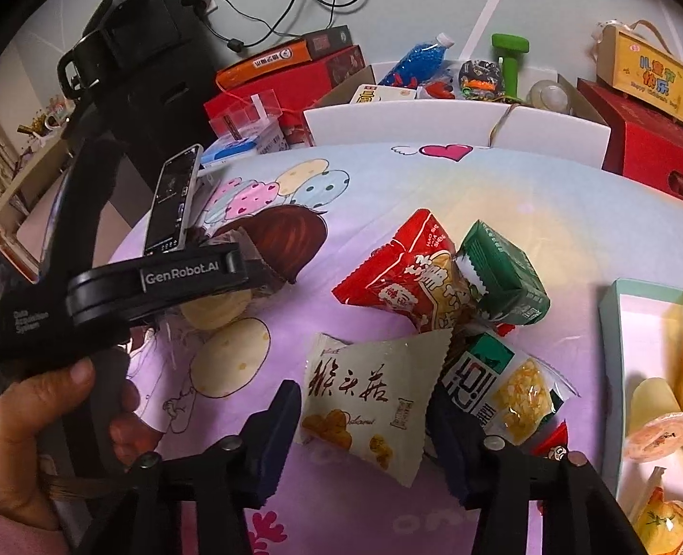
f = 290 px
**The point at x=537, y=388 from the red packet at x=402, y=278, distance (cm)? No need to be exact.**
8

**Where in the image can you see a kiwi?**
not in frame

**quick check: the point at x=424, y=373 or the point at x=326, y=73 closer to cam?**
point at x=424, y=373

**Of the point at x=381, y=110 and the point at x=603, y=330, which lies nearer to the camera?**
point at x=603, y=330

